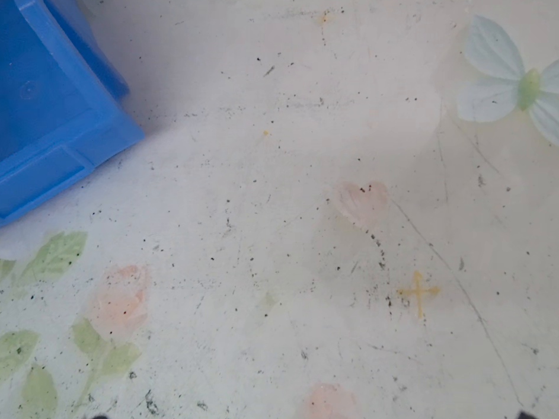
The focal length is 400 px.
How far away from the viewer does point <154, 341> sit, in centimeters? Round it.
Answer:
27 centimeters
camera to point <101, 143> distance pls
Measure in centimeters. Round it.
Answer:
28 centimeters
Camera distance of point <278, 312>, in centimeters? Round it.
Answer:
26 centimeters
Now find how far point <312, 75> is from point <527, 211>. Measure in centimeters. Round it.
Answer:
18 centimeters
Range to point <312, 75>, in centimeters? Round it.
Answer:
31 centimeters
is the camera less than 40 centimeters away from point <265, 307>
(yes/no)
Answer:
Yes
